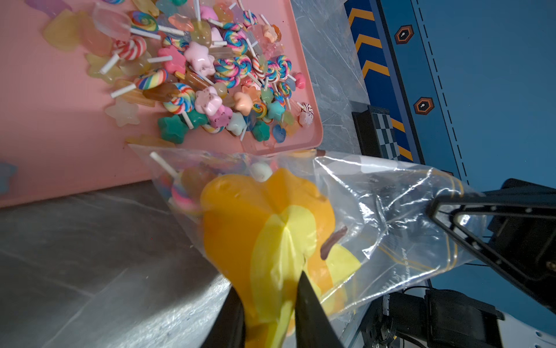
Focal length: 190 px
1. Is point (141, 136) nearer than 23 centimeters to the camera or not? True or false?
true
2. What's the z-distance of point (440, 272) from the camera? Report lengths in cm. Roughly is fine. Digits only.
15
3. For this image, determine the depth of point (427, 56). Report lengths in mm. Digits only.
517
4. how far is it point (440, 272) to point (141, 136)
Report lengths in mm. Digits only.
254
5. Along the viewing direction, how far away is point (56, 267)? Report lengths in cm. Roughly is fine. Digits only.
11
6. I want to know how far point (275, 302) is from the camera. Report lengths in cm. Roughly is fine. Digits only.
7
